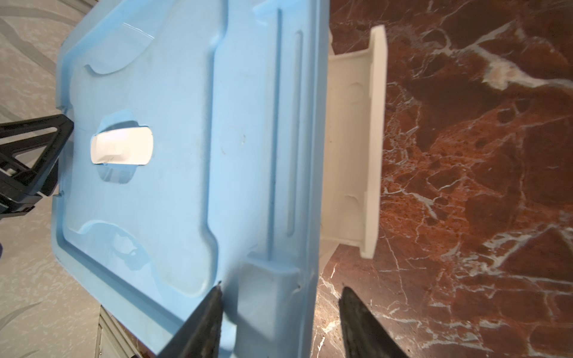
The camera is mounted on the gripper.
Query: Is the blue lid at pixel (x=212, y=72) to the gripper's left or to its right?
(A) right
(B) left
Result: B
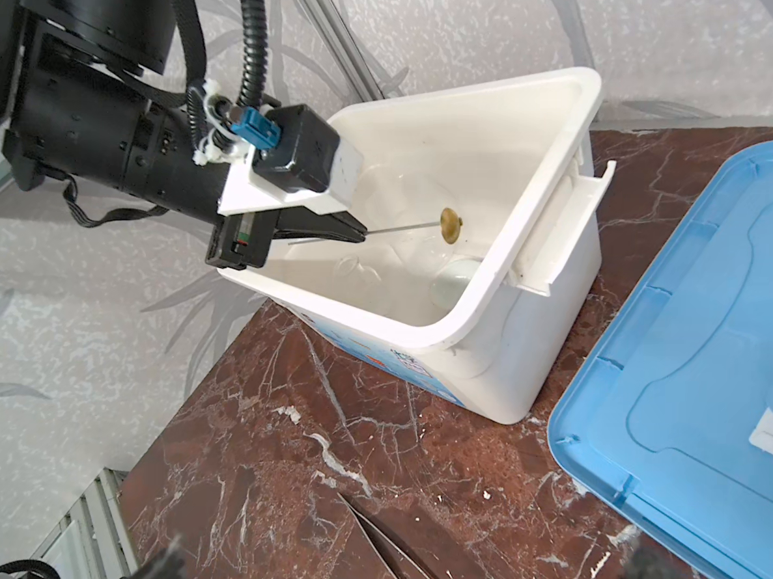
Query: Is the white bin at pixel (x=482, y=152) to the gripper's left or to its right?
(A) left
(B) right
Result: B
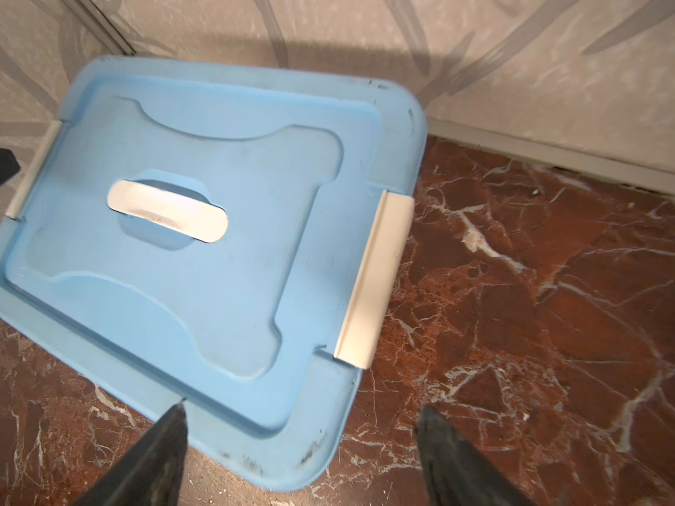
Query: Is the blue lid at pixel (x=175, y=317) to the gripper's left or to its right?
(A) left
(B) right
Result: A
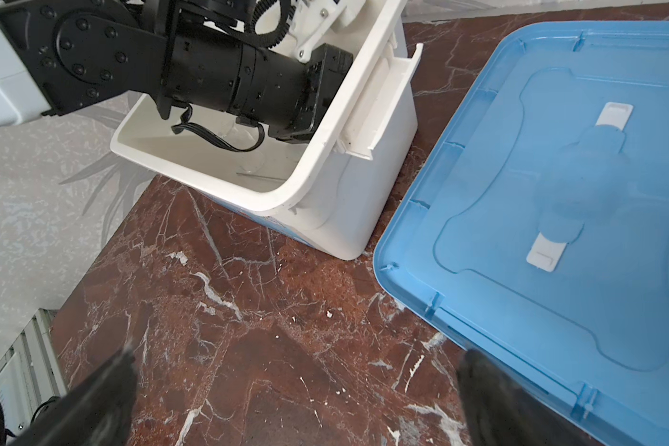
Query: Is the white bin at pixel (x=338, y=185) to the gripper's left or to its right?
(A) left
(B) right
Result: B
